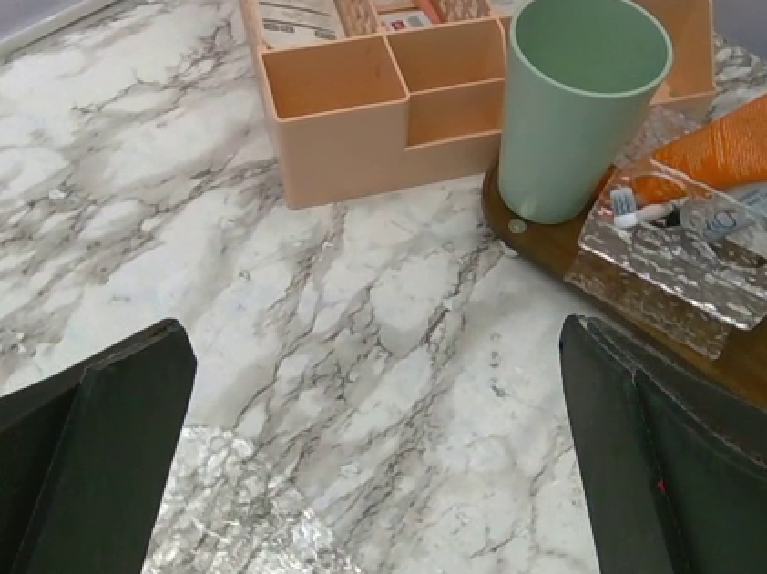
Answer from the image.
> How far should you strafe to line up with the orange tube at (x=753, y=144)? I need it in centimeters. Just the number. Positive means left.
-18
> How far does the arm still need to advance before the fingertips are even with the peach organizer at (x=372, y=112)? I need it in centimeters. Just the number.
26
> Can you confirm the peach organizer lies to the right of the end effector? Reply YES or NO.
NO
